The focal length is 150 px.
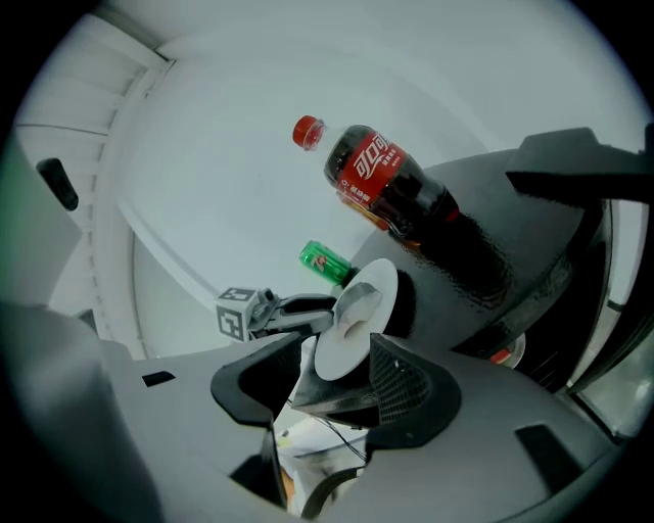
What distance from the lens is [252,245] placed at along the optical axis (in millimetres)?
489

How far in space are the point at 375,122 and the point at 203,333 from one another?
4.740 ft

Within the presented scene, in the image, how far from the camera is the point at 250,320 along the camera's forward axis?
8.40 inches

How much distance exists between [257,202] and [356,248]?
354 millimetres

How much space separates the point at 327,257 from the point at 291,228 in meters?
0.20

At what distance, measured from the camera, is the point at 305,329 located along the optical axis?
21.3cm

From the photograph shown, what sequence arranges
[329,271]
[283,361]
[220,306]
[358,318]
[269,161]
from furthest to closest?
1. [269,161]
2. [329,271]
3. [220,306]
4. [358,318]
5. [283,361]

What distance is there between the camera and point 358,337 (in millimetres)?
150

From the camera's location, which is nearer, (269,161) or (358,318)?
(358,318)

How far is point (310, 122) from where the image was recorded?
10.4 centimetres

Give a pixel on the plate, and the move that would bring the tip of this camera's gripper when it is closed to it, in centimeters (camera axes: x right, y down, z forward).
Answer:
[341, 355], offset (1.4, 5.0, 4.6)

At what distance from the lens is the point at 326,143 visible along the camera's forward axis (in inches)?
4.35

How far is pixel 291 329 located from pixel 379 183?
21.2 centimetres

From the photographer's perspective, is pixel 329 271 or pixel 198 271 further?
pixel 198 271

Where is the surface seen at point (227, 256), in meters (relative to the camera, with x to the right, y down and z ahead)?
(-0.402, -0.017, 0.505)

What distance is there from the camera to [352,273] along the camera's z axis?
332 mm

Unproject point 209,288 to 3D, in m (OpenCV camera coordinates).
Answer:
(-0.526, 0.114, 0.537)

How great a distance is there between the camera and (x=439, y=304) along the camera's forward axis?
0.09 metres
